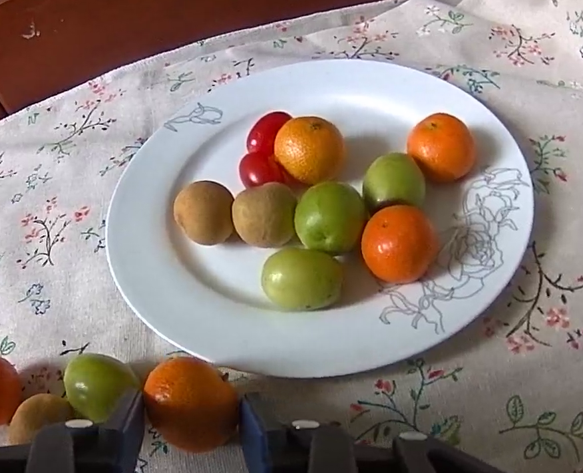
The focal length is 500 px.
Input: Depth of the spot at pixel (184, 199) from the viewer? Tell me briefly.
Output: Roughly 21.3 centimeters.
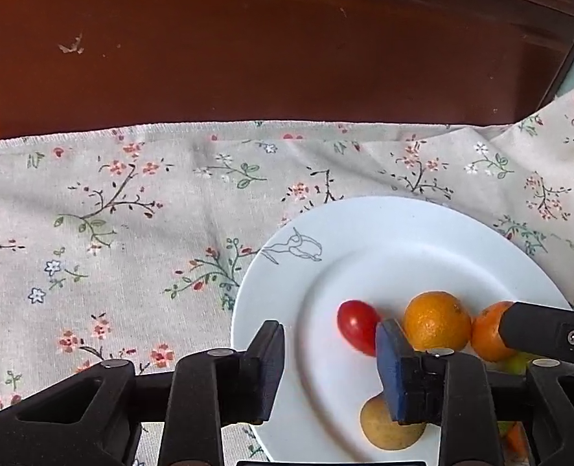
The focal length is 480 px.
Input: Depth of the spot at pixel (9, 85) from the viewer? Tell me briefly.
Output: Roughly 24.2 centimeters.
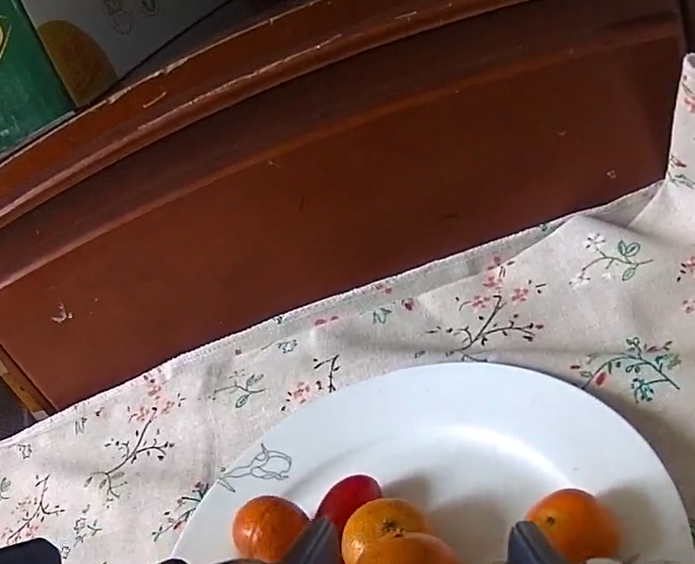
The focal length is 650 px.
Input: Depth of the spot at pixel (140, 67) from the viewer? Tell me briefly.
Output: Roughly 32.2 centimeters.
